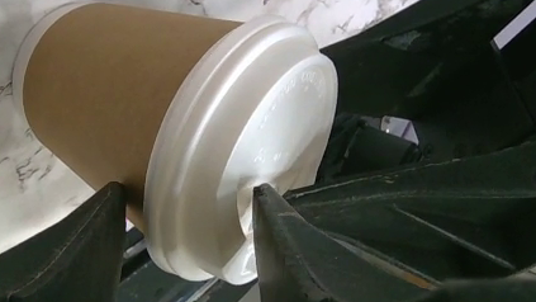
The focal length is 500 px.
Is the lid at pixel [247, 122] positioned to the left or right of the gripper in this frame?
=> right
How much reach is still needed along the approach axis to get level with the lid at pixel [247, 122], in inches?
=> 0.2
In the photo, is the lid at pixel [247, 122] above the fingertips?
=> yes
